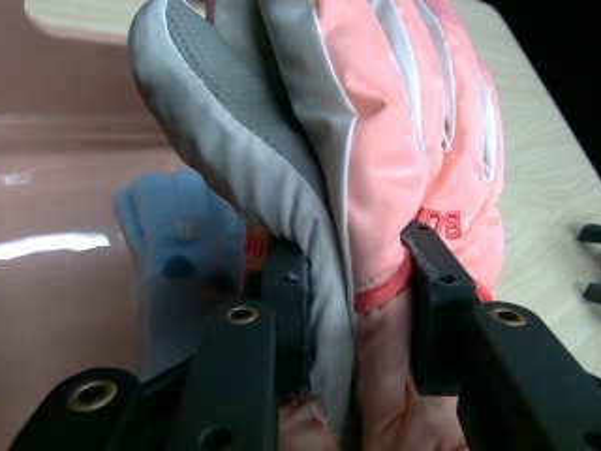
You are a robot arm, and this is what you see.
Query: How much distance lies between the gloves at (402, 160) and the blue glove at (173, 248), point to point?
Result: roughly 12.1 centimeters
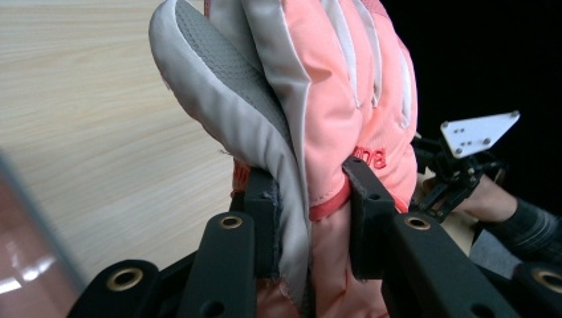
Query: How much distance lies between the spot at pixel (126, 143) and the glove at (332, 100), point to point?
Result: roughly 25.9 centimeters
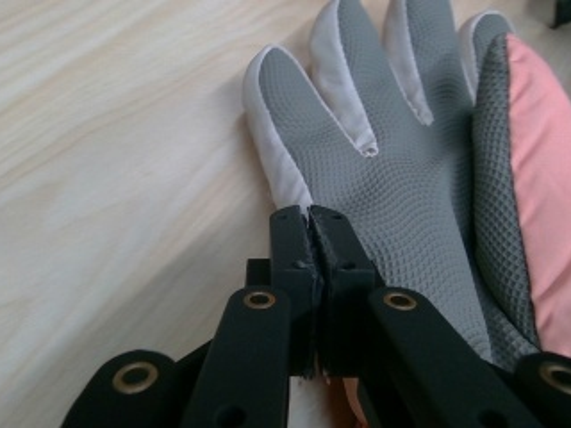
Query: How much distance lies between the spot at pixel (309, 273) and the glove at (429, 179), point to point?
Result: roughly 6.4 centimeters
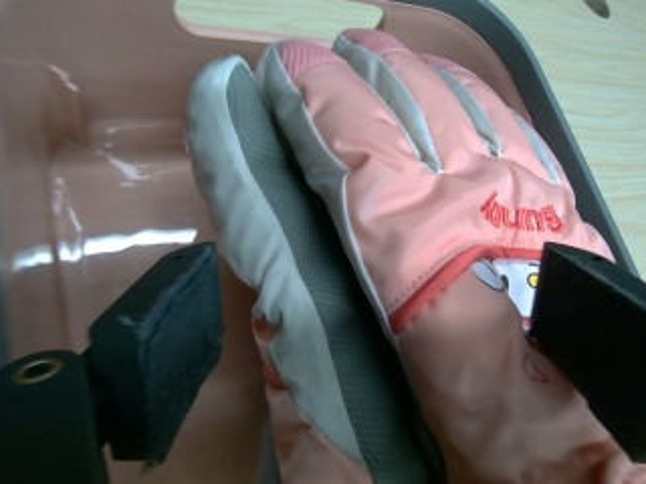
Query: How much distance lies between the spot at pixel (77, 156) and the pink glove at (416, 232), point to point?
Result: roughly 15.0 centimeters
